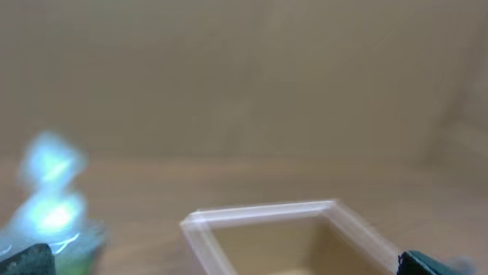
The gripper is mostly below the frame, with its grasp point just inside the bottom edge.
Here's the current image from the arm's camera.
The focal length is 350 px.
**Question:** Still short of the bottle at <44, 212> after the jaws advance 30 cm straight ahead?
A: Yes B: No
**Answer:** B

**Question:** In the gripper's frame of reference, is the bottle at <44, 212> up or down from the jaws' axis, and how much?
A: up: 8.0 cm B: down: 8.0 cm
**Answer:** B

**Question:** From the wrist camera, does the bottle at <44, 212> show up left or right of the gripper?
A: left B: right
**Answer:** A

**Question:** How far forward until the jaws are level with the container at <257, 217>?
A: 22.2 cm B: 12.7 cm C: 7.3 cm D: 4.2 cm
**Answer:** A

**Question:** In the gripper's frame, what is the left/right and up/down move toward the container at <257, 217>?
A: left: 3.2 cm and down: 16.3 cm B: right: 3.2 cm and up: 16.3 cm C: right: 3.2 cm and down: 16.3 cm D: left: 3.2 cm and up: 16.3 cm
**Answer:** C

